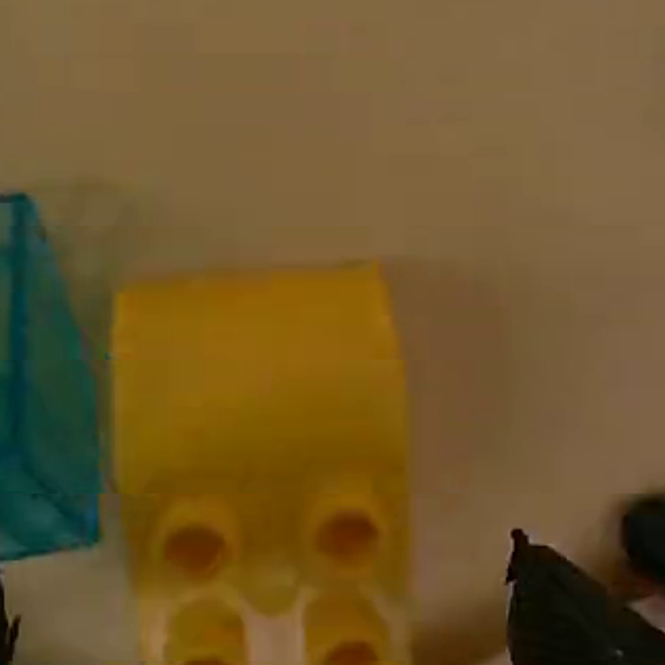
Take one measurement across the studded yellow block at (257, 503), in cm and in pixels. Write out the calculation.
Real size ~ 3.1 cm
Edge pixels: (123, 512), (407, 495)
Size in the image = sqrt((407 - 123)**2 + (512 - 495)**2) = 285 px
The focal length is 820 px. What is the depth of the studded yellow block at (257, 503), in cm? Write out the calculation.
Depth = focal length * real size / size in the image = 820 * 3.1 / 285 = 8.9 cm
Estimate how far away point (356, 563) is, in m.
0.089
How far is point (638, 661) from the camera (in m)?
0.066
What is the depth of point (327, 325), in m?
0.093
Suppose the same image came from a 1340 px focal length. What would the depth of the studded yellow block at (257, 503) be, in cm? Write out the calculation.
Depth = focal length * real size / size in the image = 1340 * 3.1 / 285 = 14.6 cm
